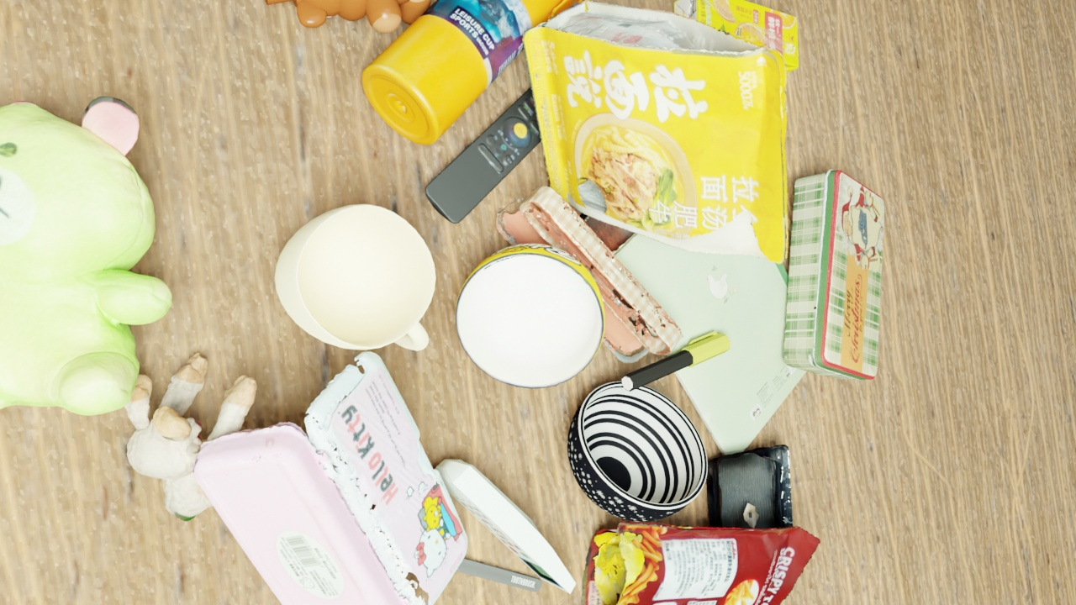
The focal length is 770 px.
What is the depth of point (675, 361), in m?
0.68
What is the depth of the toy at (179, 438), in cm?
51.1
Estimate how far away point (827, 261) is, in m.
0.78
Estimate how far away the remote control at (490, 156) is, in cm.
66.0
